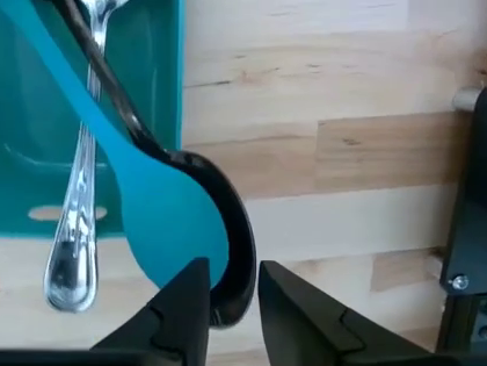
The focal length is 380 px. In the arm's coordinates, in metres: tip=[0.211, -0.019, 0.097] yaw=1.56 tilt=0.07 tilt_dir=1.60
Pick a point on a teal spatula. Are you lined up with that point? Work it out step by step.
Teal spatula: pixel (173, 222)
Where the gripper would land: (228, 245)
Offset right in the picture ≈ -0.018 m
Offset up in the picture ≈ 0.004 m
Picture right, in the arm's axes = (cos(yaw), sin(yaw)) = (cos(1.56), sin(1.56)) = (0.011, 1.000)
Picture up, in the arm's axes = (-sin(yaw), cos(yaw)) = (-1.000, 0.011)
Move = offset right * picture right + offset up * picture up = -0.018 * (0.011, 1.000) + 0.004 * (-1.000, 0.011) = (-0.004, -0.018) m
Target = tip + move = (0.211, -0.019) + (-0.004, -0.018) = (0.207, -0.037) m
Length of the move = sqrt((-0.004)^2 + (-0.018)^2) = 0.018 m
Lined up (within 0.02 m)? 0.018 < 0.02, so yes
